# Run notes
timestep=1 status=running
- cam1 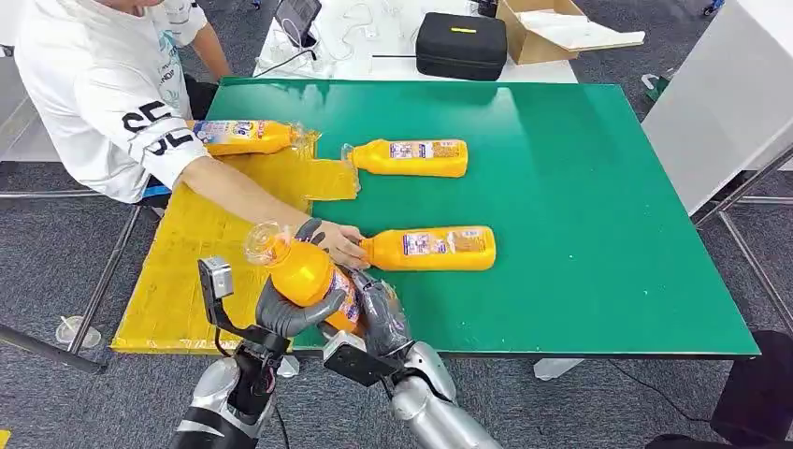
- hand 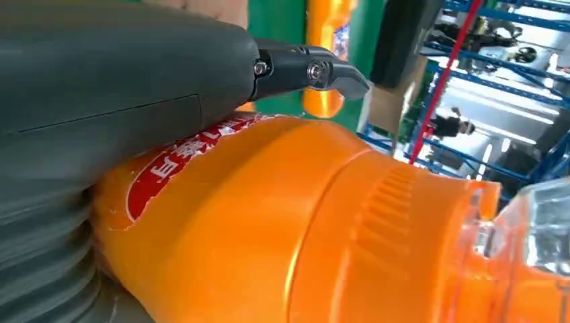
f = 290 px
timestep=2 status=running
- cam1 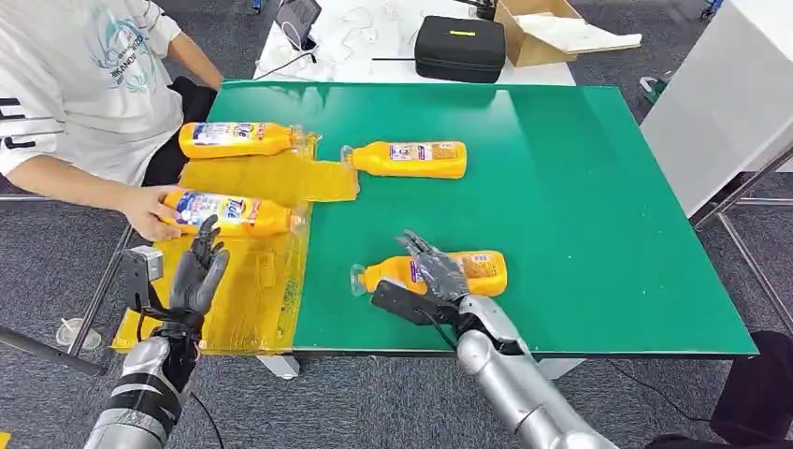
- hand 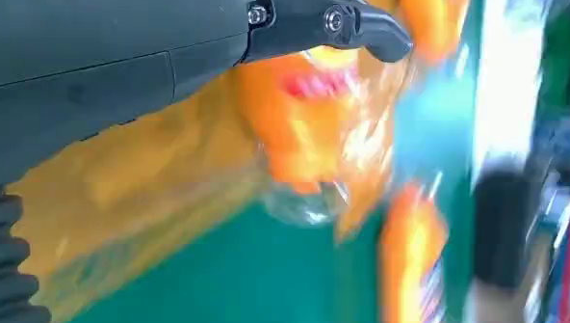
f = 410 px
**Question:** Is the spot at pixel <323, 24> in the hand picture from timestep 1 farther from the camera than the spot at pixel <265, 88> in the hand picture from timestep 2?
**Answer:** Yes

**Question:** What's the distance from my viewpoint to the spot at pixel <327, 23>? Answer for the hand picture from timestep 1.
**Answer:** About 39.5 centimeters

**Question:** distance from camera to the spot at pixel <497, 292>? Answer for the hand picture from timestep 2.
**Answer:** About 86.8 centimeters

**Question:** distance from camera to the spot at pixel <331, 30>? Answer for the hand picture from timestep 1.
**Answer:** About 40.9 centimeters

